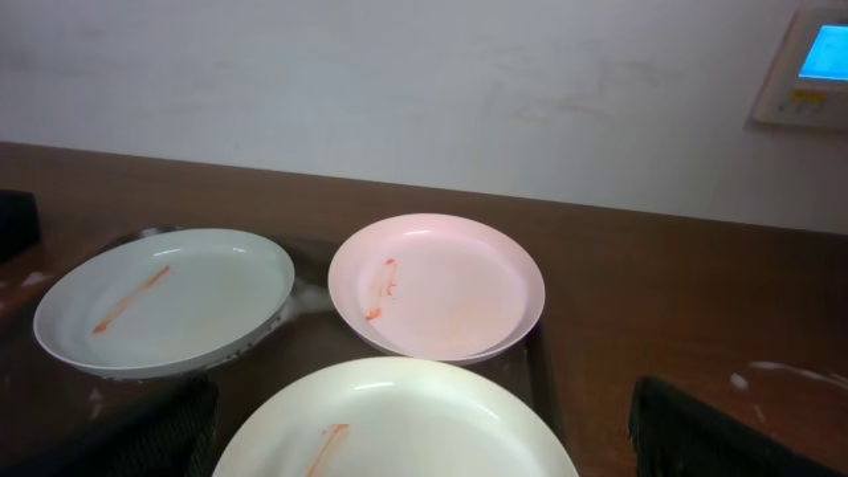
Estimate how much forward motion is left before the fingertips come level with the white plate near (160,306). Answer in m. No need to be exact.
0.23 metres ahead.

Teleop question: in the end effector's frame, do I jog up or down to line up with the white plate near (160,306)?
To aim directly at the white plate near (160,306), the end effector must shift, in its own frame, down.

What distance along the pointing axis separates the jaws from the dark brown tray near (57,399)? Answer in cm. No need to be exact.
13 centimetres along the approach axis.

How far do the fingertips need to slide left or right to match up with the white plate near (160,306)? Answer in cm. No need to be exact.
22 centimetres to the left, approximately.

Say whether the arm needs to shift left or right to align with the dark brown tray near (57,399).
Left, I think.

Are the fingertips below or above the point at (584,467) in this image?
In the image, the fingertips are above the point at (584,467).

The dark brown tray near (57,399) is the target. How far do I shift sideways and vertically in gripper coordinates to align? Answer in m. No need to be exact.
You'd move 0.23 metres to the left and 0.14 metres down.

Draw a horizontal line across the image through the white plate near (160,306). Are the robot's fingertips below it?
Yes.

